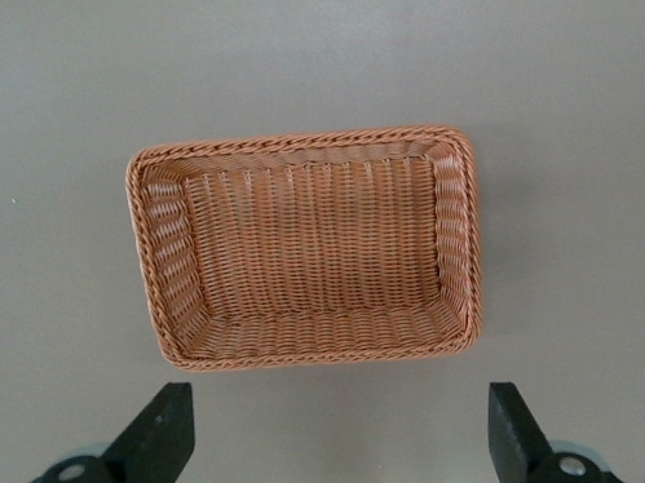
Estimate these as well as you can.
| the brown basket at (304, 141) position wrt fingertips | Left 6 centimeters / up 9 centimeters / forward 33 centimeters. |
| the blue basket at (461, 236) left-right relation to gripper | Blue basket not found. |
